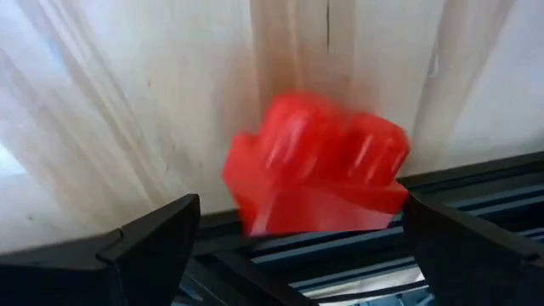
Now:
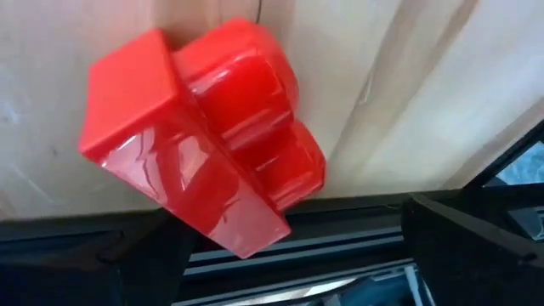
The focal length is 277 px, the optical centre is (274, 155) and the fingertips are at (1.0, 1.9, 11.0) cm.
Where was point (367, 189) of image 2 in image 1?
[458, 160]
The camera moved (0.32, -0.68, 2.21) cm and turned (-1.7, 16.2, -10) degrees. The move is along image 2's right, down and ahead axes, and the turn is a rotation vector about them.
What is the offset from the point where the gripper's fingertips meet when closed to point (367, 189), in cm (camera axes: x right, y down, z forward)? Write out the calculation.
Match in image 1: (458, 160)
Lens distortion: small
With the camera's turn undone = (458, 160) rotated by (1.7, -16.2, 10) degrees = (359, 173)
Shift in y = 173 - 189 = -16 px
Pixels from centre = 173 - 155 = 18 px
Depth = (focal length * move down - pixels from centre * move ahead) / shift = (277 * (-0.68) - 18 * 2.21) / (-16) = (-188.36 - 39.78) / (-16) = -228.14 / (-16) = 14.3 cm
Right of the camera = (x - centre x) * depth / focal length = (367 - 274) * 14.3 / 277 = 4.8 cm
Down from the camera = (y - centre y) * depth / focal length = (189 - 155) * 14.3 / 277 = 1.8 cm
From the fingertips = (right, down, depth) - fingertips = (4.8, 1.8, 14.3) - (1.0, 1.9, 11.0) = (3.8, -0.1, 3.3) cm
Between the fingers? no
